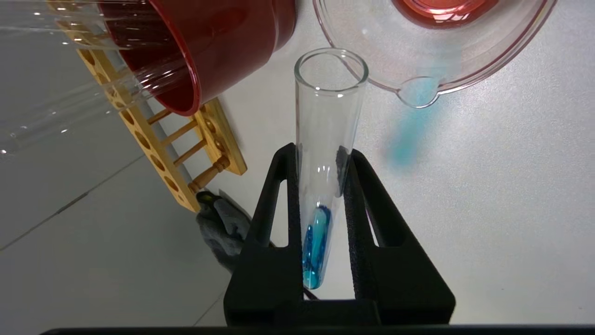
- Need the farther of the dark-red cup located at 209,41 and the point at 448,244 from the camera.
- The farther one is the point at 448,244.
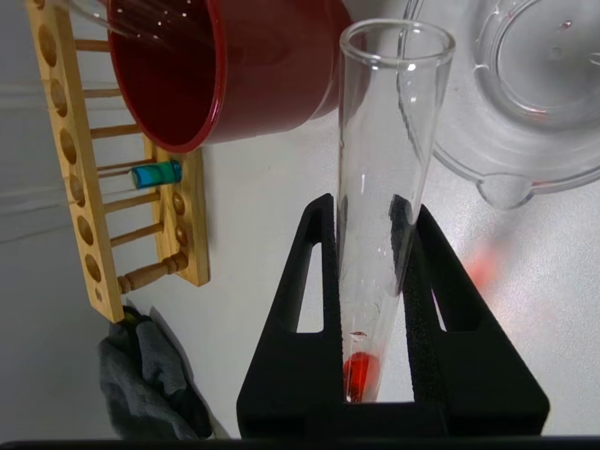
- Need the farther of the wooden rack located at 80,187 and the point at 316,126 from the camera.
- The farther one is the wooden rack located at 80,187.
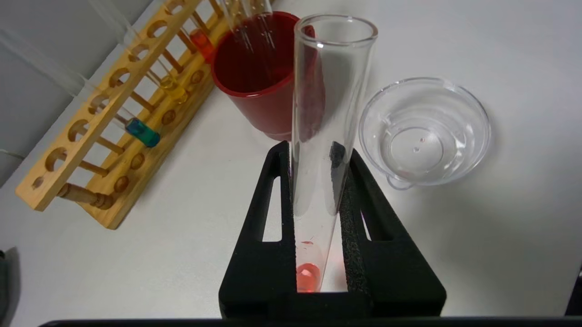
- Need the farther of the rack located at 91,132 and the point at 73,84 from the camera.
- The farther one is the point at 73,84.
